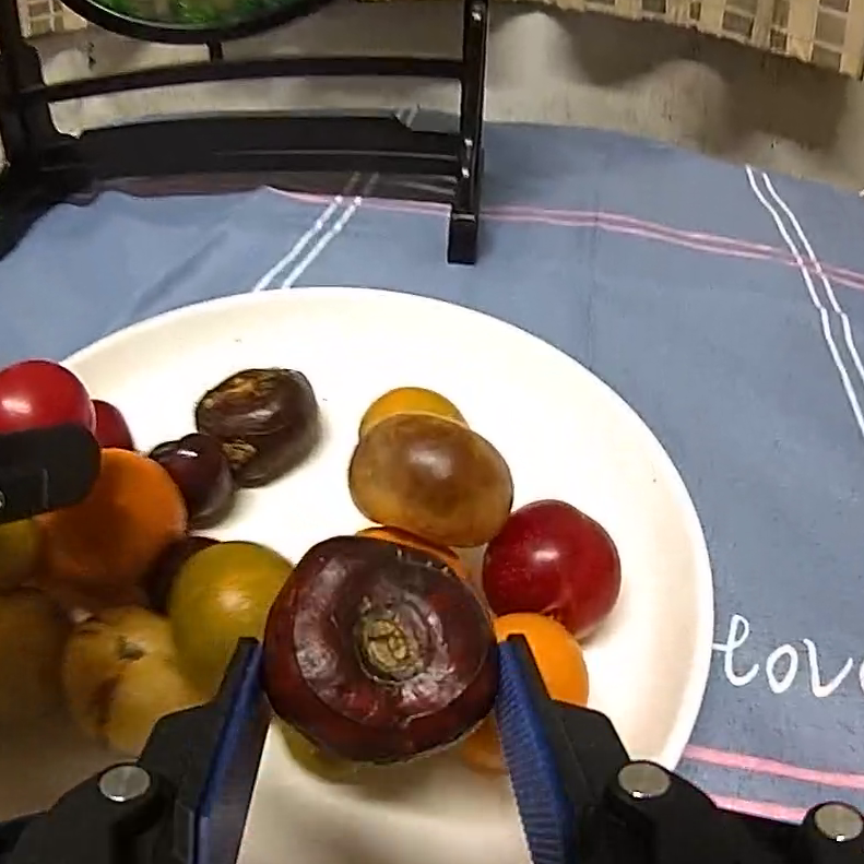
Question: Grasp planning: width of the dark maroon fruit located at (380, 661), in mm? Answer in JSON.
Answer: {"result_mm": 41}

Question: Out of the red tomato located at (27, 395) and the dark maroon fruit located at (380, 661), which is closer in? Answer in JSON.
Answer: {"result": "dark maroon fruit"}

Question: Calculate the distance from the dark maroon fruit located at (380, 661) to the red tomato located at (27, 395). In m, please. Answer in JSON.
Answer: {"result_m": 0.101}

